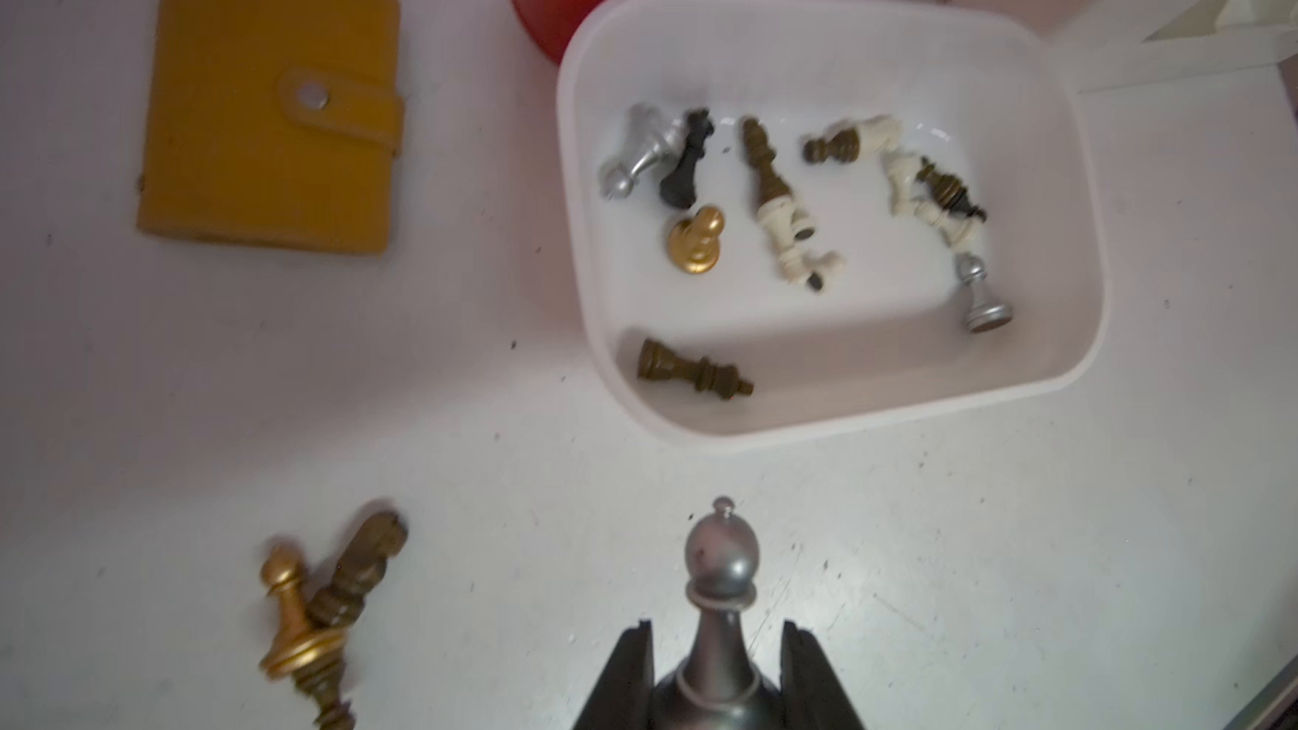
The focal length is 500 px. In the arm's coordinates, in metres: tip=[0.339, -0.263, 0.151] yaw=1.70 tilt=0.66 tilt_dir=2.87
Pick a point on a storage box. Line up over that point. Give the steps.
Storage box: pixel (850, 349)
Spot straight below the gripper: (711, 657)
Offset right in the image ≈ 0.118 m
Offset up in the image ≈ 0.086 m
Image right, in the arm's axes = (cos(yaw), sin(yaw)) = (cos(1.70), sin(1.70)) = (-0.129, 0.992)
Image up, in the arm's axes = (-sin(yaw), cos(yaw)) = (-0.992, -0.129)
Move = offset right × image right + offset up × image up = 0.118 × (-0.129, 0.992) + 0.086 × (-0.992, -0.129) = (-0.101, 0.106) m
New position = tip + move = (0.339, -0.263) + (-0.101, 0.106) = (0.238, -0.157) m
Length of the move = √((-0.101)² + 0.106²) = 0.146 m
Lined up before the move (within 0.02 m)? 0.146 ≥ 0.02, so no
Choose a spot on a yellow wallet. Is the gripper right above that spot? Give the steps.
Yellow wallet: pixel (268, 95)
Spot straight below the gripper: (711, 657)
Offset right in the image ≈ -0.140 m
Offset up in the image ≈ 0.160 m
Image right, in the arm's axes = (cos(yaw), sin(yaw)) = (cos(1.70), sin(1.70)) = (-0.129, 0.992)
Image up, in the arm's axes = (-sin(yaw), cos(yaw)) = (-0.992, -0.129)
Move = offset right × image right + offset up × image up = -0.140 × (-0.129, 0.992) + 0.160 × (-0.992, -0.129) = (-0.141, -0.160) m
New position = tip + move = (0.339, -0.263) + (-0.141, -0.160) = (0.198, -0.423) m
Length of the move = √((-0.141)² + (-0.160)²) = 0.213 m
Lined up (within 0.02 m)? 0.213 ≥ 0.02, so no
